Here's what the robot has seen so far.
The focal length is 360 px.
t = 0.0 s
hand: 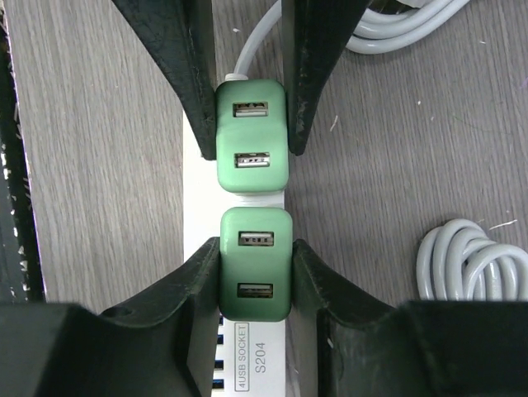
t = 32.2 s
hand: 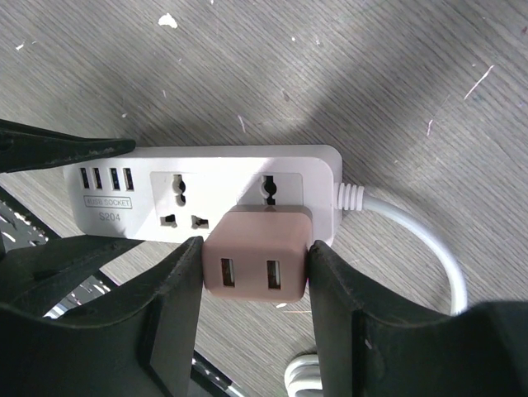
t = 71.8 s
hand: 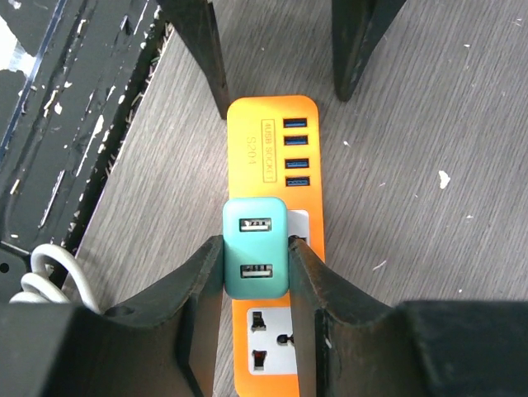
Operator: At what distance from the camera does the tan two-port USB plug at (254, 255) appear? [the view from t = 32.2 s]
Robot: 13.2 cm, roughly.
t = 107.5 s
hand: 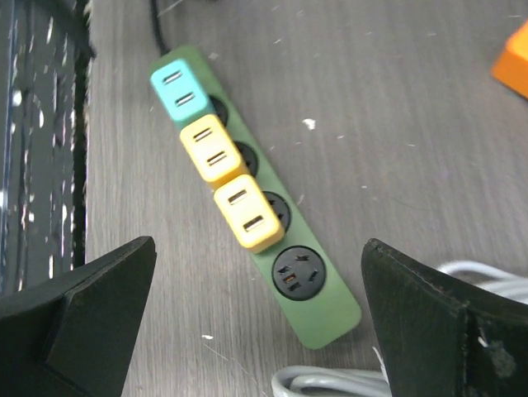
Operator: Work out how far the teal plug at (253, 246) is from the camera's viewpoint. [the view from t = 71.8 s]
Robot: Roughly 13.3 cm from the viewpoint.
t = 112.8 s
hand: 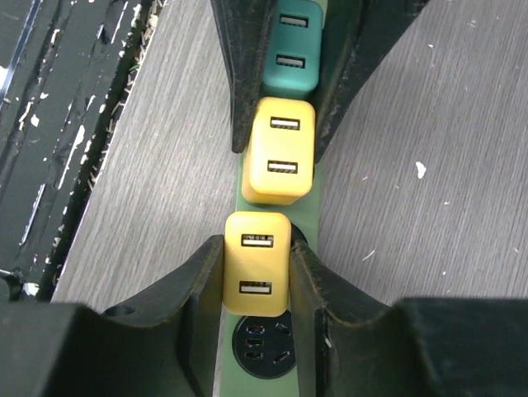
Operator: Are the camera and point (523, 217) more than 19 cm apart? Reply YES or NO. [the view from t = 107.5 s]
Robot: YES
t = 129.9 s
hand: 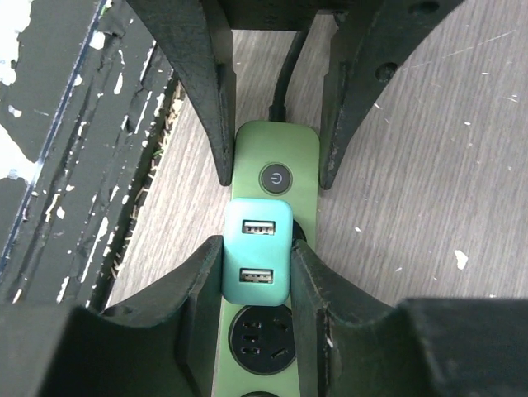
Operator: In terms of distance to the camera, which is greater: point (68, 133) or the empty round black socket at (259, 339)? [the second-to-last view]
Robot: The more distant is point (68, 133).
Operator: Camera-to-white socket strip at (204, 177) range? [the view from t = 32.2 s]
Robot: Close to 17.9 cm.
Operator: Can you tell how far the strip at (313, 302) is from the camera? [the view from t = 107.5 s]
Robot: Maybe 23.8 cm.
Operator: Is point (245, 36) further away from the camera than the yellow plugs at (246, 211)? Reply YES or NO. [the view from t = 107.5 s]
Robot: YES
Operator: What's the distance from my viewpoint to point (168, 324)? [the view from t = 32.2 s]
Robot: It's 9.0 cm away.
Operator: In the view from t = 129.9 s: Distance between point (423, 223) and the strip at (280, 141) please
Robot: ~10.0 cm
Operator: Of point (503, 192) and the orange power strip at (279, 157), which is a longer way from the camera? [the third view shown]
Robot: Point (503, 192) is the farther one.
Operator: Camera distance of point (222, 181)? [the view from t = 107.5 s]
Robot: It's about 21.7 cm away.
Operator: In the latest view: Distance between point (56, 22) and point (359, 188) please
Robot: Approximately 22.0 cm.
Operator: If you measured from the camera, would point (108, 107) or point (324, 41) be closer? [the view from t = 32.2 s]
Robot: Looks like point (324, 41).
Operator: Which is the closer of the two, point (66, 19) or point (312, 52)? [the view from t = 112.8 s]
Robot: It's point (312, 52).
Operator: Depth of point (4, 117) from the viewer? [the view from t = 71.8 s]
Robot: That's 22.2 cm.
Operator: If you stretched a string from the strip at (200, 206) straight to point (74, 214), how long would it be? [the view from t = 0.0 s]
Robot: Best guess: 8.3 cm.
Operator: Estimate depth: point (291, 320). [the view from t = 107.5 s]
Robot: The depth is 23.7 cm.
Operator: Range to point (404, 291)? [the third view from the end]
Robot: About 10.3 cm from the camera.
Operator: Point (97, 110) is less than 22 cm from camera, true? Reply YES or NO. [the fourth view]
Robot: NO
